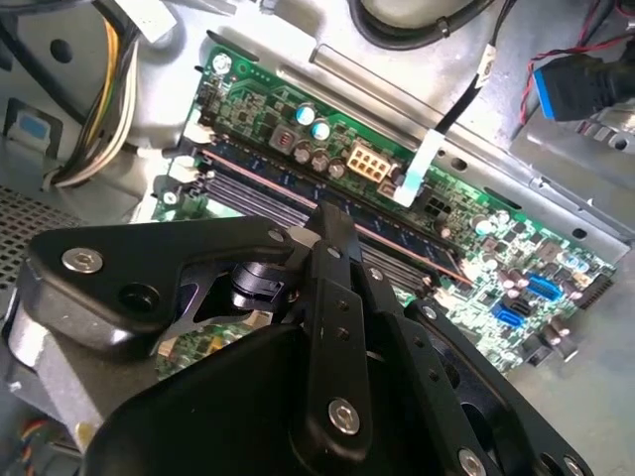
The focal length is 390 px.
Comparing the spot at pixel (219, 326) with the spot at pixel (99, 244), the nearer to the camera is the spot at pixel (99, 244).
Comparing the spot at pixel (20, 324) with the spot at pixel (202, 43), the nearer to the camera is the spot at pixel (20, 324).
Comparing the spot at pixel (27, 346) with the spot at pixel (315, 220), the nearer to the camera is the spot at pixel (27, 346).
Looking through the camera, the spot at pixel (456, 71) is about nineteen centimetres away.
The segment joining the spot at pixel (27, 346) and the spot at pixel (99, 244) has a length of two centimetres.
